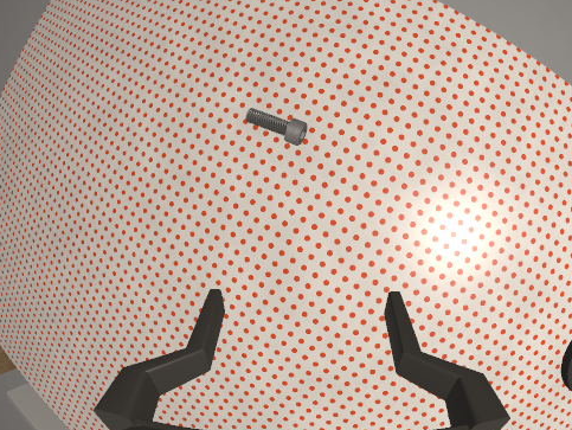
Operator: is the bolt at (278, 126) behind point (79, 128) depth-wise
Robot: No.
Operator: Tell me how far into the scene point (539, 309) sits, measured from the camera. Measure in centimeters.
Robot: 29.8 centimeters.
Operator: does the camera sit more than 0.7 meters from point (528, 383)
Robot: No.
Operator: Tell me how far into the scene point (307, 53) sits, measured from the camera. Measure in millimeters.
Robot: 351 millimeters.
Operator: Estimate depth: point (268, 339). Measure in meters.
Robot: 0.363 meters.
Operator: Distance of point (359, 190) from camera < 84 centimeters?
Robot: Yes.
